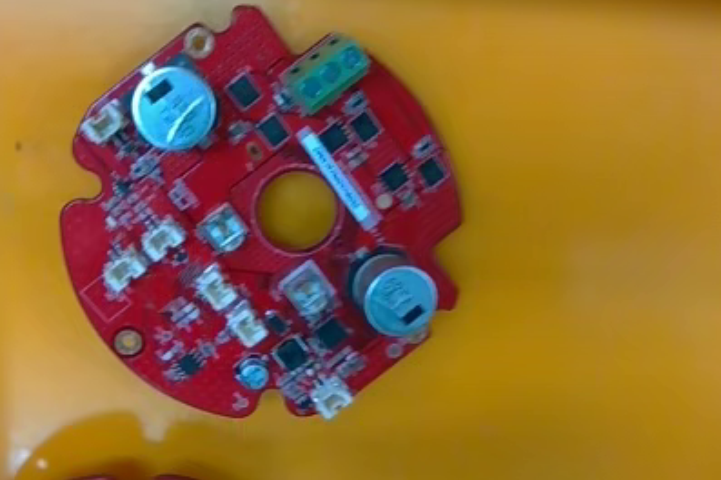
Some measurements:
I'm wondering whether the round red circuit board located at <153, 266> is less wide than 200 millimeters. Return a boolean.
true
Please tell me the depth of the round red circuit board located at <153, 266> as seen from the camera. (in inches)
That's 6.4 inches.
